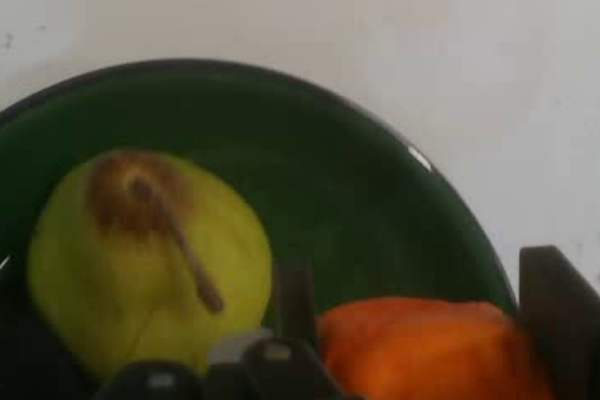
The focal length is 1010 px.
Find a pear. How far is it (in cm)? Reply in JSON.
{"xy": [148, 254], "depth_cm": 28.5}
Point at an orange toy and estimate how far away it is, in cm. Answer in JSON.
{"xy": [444, 380], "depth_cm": 15.9}
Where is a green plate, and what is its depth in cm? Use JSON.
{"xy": [368, 170], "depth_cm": 36.7}
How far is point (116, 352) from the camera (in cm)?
30.7
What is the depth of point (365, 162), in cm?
36.7
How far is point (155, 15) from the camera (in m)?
0.40
